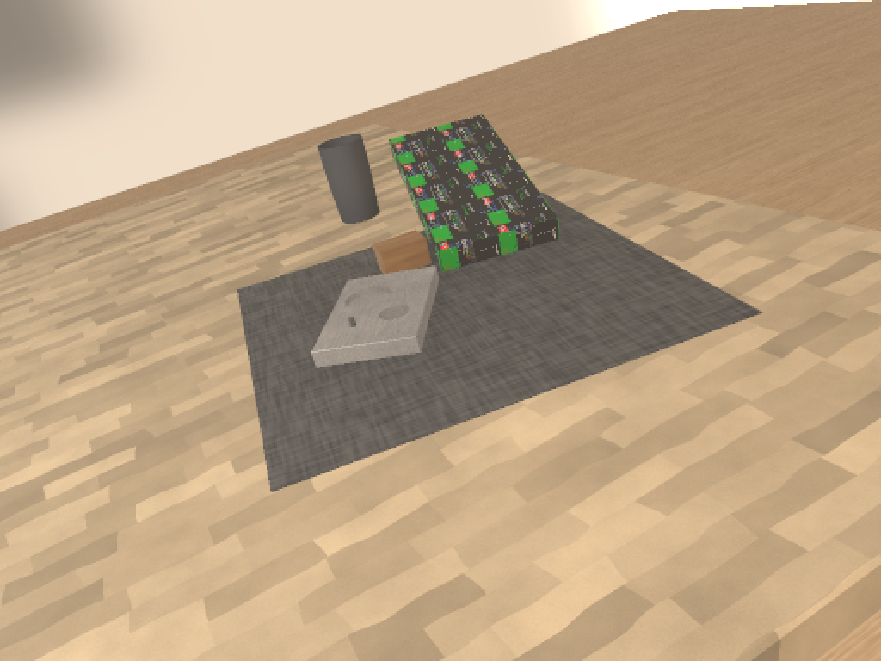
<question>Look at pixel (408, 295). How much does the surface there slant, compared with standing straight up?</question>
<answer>90°</answer>
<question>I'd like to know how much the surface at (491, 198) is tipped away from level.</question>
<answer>13°</answer>
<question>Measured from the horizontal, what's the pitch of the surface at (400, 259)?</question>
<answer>89°</answer>
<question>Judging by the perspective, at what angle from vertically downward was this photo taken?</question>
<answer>64°</answer>
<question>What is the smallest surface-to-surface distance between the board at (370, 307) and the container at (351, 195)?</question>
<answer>18.9 cm</answer>
